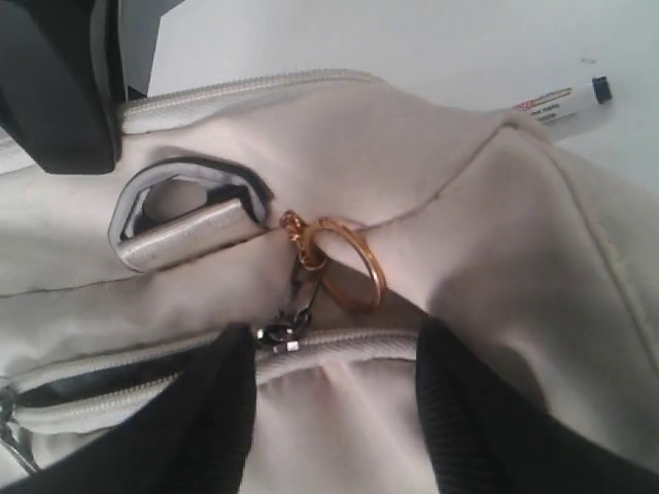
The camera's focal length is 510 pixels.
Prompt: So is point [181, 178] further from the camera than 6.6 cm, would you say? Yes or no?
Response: yes

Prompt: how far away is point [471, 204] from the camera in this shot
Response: 11.1 cm

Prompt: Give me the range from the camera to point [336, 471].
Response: 13.0 cm

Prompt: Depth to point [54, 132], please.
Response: 14.3 cm

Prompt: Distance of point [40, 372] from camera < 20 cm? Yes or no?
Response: yes

